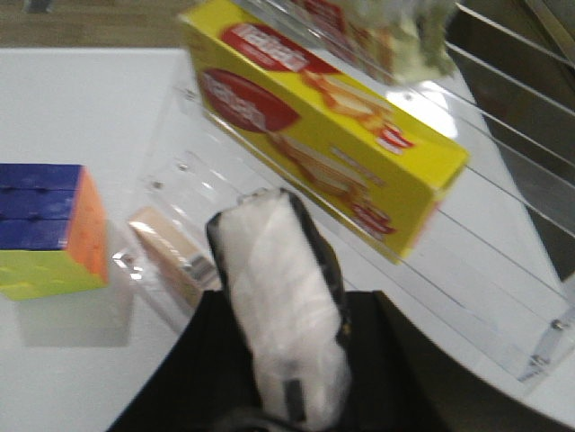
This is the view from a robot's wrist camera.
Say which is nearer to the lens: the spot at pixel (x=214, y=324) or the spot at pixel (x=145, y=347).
The spot at pixel (x=214, y=324)
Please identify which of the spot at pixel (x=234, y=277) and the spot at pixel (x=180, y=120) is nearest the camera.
The spot at pixel (x=234, y=277)
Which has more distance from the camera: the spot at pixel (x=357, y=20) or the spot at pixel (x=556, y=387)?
The spot at pixel (x=556, y=387)
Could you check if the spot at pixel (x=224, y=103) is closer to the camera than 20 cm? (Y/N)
N
